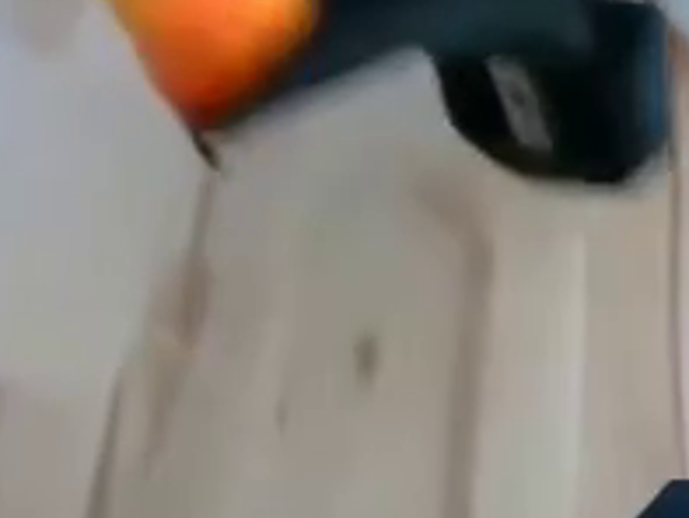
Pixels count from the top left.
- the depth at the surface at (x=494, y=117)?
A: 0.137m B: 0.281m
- B
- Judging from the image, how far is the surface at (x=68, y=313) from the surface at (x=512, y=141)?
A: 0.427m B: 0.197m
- B
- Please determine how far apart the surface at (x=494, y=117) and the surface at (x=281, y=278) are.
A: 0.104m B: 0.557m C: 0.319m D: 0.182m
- D
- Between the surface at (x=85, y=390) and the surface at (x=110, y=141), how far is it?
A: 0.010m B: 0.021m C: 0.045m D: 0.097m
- D
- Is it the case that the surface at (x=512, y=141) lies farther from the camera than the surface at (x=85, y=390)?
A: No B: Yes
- A
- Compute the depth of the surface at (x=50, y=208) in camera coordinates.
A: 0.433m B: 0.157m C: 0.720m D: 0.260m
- A
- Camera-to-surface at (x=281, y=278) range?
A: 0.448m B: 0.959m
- A
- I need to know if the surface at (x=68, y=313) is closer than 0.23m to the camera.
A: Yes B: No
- B
